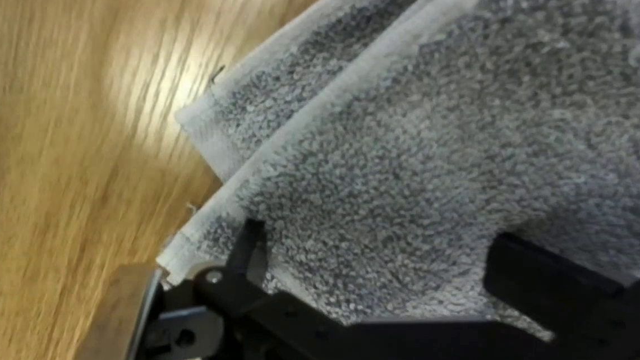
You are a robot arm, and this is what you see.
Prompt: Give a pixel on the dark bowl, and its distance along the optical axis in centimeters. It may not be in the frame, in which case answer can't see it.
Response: can't see it

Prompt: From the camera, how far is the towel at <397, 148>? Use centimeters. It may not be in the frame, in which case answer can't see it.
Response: The depth is 13.8 centimetres.

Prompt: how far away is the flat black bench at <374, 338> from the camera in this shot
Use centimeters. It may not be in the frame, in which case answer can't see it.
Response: can't see it

